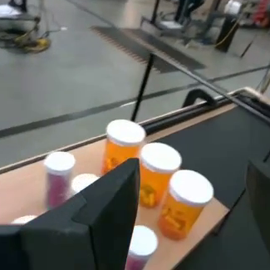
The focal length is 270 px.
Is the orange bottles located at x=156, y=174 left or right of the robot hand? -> left
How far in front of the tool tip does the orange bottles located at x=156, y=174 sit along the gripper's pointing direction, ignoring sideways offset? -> 5.9in
